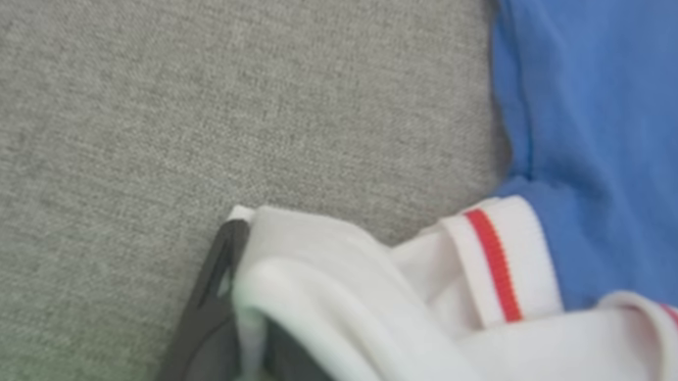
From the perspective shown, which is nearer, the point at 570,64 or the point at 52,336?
the point at 52,336

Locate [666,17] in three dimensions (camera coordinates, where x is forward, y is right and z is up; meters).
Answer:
(0.171, 0.102, 0.055)

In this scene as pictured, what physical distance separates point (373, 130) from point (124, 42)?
6.2 centimetres

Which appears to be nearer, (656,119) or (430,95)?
(430,95)

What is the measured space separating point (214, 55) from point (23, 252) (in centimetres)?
6.1

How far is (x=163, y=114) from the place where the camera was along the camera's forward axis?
99mm

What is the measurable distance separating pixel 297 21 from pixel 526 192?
0.226 feet

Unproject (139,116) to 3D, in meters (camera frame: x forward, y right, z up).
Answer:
(0.097, -0.043, 0.017)

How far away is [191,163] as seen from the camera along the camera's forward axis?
0.320 feet

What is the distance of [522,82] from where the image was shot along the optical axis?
0.437ft

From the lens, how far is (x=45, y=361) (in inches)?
2.97

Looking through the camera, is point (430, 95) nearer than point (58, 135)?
No

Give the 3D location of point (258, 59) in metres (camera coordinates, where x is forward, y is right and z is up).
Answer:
(0.113, -0.019, 0.032)

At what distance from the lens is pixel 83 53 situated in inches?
3.85

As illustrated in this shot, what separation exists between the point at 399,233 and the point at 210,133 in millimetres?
47

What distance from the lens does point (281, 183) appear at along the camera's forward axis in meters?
0.103

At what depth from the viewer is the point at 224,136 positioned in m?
0.102

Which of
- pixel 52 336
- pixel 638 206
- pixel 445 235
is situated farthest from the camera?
pixel 638 206

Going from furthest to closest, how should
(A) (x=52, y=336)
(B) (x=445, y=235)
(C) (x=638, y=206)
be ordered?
(C) (x=638, y=206), (B) (x=445, y=235), (A) (x=52, y=336)

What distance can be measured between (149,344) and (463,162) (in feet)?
0.271

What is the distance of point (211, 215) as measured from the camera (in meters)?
0.095

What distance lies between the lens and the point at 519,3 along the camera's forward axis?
0.475ft

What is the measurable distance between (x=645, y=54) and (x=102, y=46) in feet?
0.504
